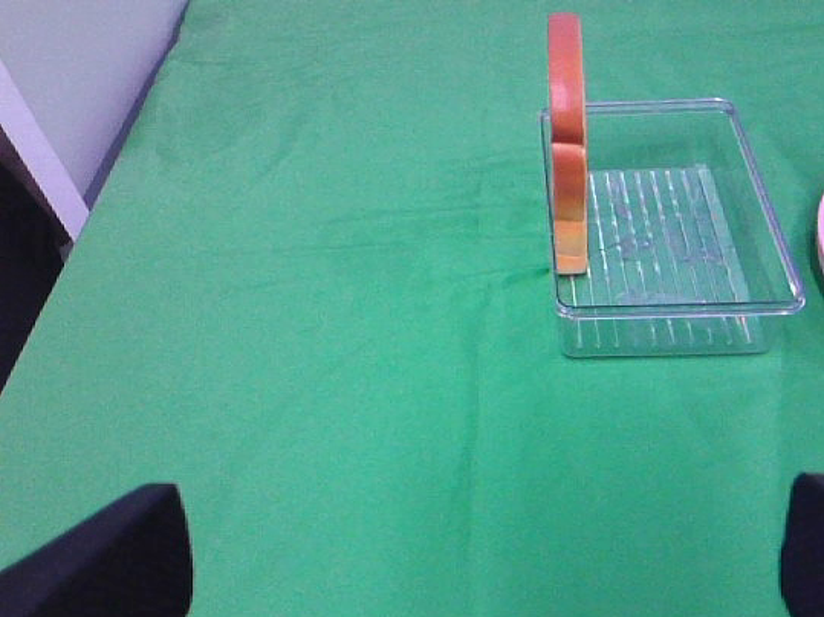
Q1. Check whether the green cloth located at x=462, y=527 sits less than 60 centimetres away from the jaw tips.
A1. Yep.

